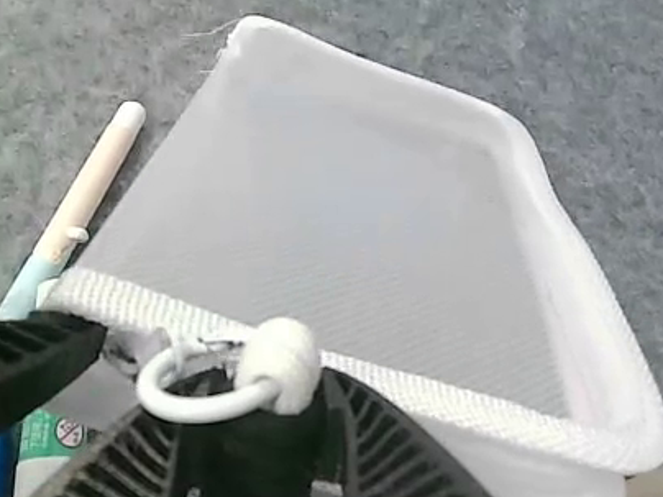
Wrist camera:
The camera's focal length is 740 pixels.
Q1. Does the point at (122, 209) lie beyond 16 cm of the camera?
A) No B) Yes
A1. B

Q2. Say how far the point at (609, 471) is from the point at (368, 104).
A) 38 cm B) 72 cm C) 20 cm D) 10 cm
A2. C

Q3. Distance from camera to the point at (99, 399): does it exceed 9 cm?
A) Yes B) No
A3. A

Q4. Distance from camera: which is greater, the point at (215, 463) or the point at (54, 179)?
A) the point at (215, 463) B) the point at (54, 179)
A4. B

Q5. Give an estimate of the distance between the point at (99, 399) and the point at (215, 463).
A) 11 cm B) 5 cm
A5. B

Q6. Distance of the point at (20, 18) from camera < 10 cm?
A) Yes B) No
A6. B

